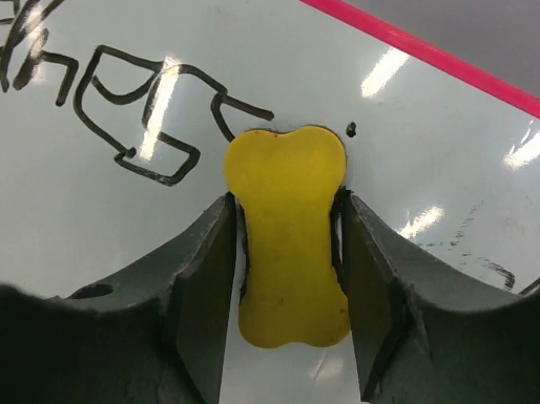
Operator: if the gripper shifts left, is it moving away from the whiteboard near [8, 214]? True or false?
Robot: False.
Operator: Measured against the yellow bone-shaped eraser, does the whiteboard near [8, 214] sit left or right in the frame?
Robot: Left.
